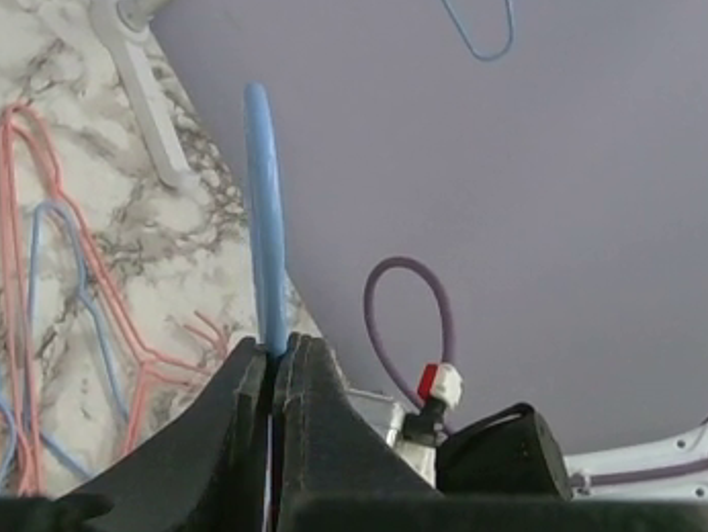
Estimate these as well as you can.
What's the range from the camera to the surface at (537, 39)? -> The z-distance from the camera to the surface at (537, 39) is 81.6 cm.
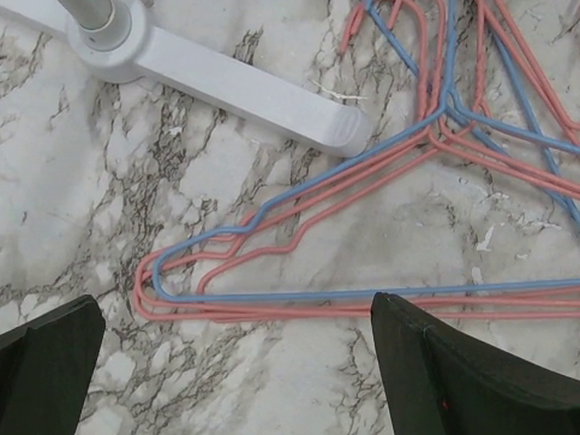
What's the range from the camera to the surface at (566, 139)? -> The z-distance from the camera to the surface at (566, 139) is 32.3 cm.
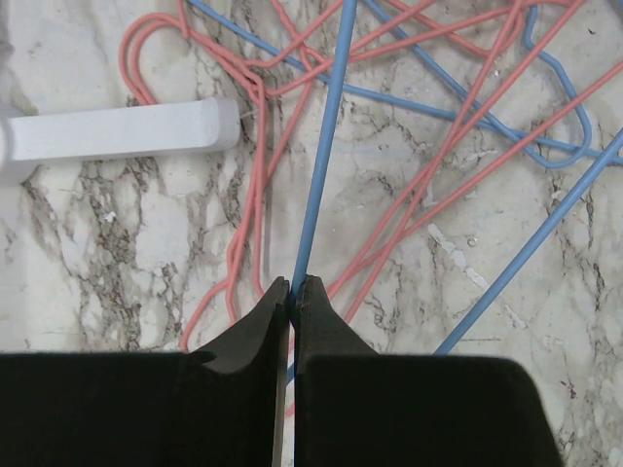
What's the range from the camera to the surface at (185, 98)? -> The z-distance from the camera to the surface at (185, 98) is 25.7 cm.
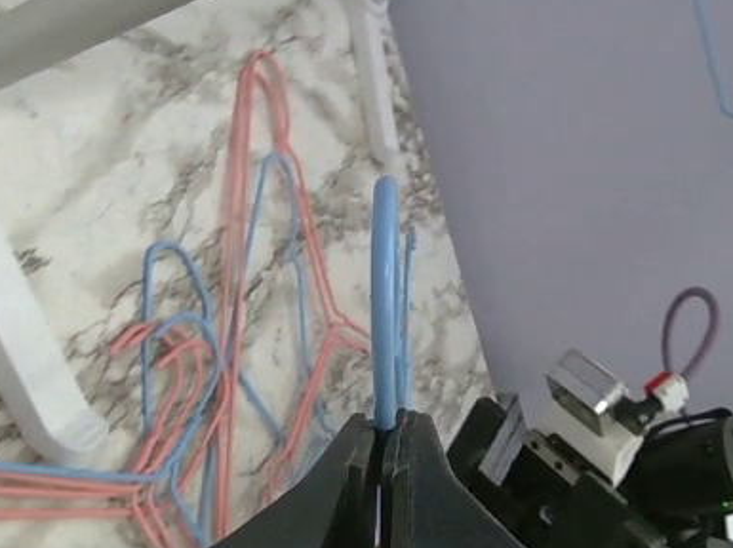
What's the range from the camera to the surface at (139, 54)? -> The z-distance from the camera to the surface at (139, 54) is 50.9 cm.
